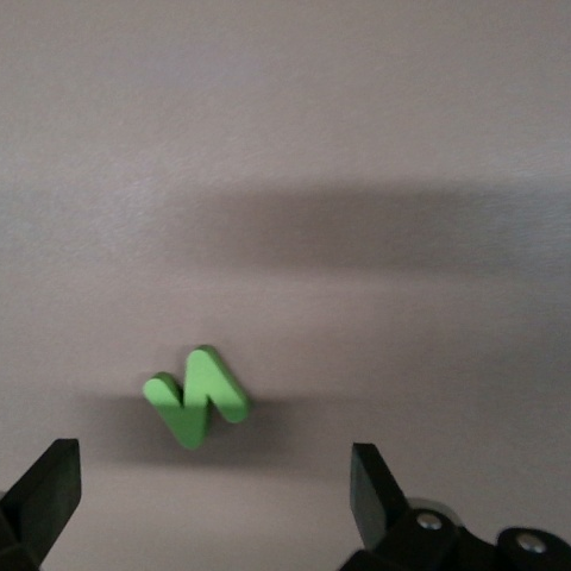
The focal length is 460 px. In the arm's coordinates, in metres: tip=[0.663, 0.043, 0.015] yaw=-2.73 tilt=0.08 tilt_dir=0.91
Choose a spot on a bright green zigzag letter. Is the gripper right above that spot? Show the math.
Bright green zigzag letter: at (211, 383)
Where the gripper would land: (222, 441)
Offset right in the image ~ -0.002 m
Offset up in the image ~ 0.027 m
Image right, in the arm's axes = (cos(yaw), sin(yaw)) = (cos(-2.73), sin(-2.73)) = (-0.916, -0.400)
Image up, in the arm's axes = (-sin(yaw), cos(yaw)) = (0.400, -0.916)
Move = offset right * image right + offset up * image up = -0.002 * (-0.916, -0.400) + 0.027 * (0.400, -0.916) = (0.013, -0.024) m
New position = tip + move = (0.663, 0.043) + (0.013, -0.024) = (0.676, 0.019) m
Distance to move = sqrt(0.013**2 + (-0.024)**2) = 0.027 m
Lined up (within 0.02 m)? 0.027 >= 0.02, so no
